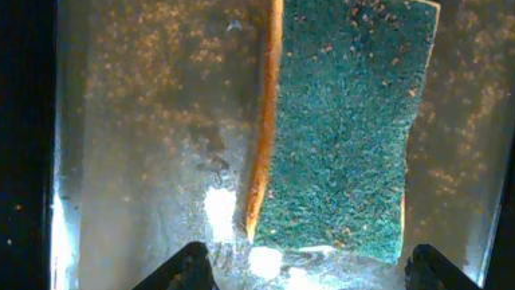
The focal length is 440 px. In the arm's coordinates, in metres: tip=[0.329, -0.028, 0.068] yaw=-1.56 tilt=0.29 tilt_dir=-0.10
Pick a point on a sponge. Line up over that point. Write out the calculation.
Sponge: at (353, 28)
Spot straight below the gripper: (302, 193)
Gap right in the picture ≈ 0.015 m
Gap up in the picture ≈ 0.053 m
Picture right, in the arm's axes = (cos(yaw), sin(yaw)) = (cos(-1.56), sin(-1.56)) = (0.011, -1.000)
Picture up, in the arm's axes = (-sin(yaw), cos(yaw)) = (1.000, 0.011)
Move = gap right · picture right + gap up · picture up = 0.015 · (0.011, -1.000) + 0.053 · (1.000, 0.011) = (0.053, -0.014) m
New position = tip + move = (0.329, -0.028) + (0.053, -0.014) = (0.382, -0.042) m
Distance to move = √(0.053² + (-0.014)²) = 0.055 m
Lined up already (within 0.02 m)? 0.055 ≥ 0.02, so no
